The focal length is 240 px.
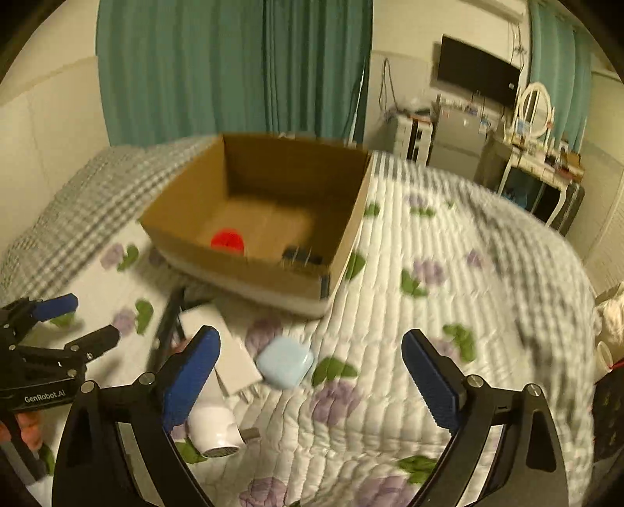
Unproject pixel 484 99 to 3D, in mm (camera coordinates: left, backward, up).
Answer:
(-1425, -1242, 1340)

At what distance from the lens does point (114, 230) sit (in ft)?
0.95

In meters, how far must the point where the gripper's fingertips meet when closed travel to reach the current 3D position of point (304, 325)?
0.14

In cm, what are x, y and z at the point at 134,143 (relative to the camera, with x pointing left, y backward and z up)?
(85.7, -82.5, 57.2)

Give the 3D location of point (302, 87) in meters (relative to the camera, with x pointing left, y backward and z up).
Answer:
(0.080, -1.734, 1.545)

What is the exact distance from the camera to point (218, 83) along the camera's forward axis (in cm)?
118.8

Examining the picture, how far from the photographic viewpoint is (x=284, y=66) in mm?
1606

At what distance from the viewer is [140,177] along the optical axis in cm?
36.1

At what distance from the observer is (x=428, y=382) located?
77 millimetres

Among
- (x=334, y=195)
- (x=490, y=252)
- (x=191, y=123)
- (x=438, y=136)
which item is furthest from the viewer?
(x=438, y=136)

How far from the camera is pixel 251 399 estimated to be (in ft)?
0.66

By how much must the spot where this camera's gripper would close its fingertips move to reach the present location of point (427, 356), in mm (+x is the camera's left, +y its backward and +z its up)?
(-45, 47, -1)

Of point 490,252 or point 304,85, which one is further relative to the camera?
point 304,85

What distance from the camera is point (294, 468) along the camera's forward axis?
14.8 cm

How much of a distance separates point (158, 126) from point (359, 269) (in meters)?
1.30

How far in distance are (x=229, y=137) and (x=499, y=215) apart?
18.13 inches

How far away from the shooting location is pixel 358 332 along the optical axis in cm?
23.4

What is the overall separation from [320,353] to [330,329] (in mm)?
29

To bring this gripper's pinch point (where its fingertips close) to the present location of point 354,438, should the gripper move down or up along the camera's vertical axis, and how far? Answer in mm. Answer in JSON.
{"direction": "down", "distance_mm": 104}

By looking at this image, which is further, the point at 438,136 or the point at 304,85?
the point at 304,85

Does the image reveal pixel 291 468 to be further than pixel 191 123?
No

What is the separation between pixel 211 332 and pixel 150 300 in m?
0.23

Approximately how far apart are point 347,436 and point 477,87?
2292mm

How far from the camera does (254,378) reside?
0.691 ft

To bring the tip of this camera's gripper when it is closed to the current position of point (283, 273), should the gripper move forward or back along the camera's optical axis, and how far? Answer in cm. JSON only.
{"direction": "forward", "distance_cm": 5.8}

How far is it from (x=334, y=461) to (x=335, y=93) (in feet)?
7.47

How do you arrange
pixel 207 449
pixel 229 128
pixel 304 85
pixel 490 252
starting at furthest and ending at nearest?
pixel 304 85 > pixel 229 128 > pixel 490 252 > pixel 207 449
